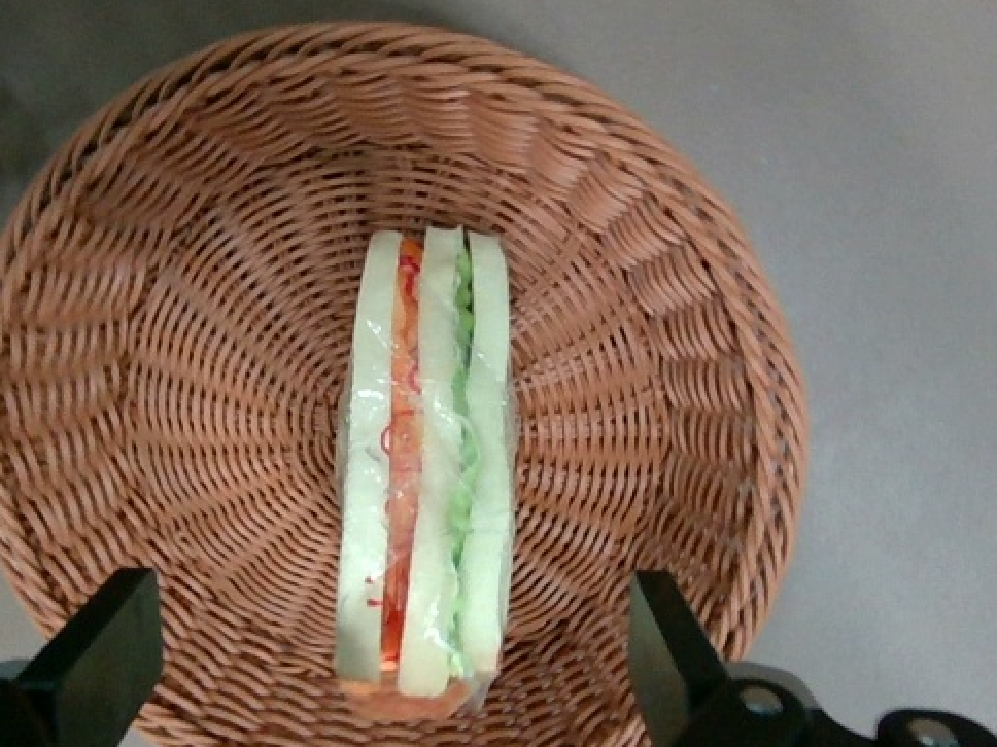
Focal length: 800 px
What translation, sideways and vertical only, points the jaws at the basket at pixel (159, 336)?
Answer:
0.105 m left, 0.023 m up
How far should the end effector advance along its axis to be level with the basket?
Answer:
0.154 m
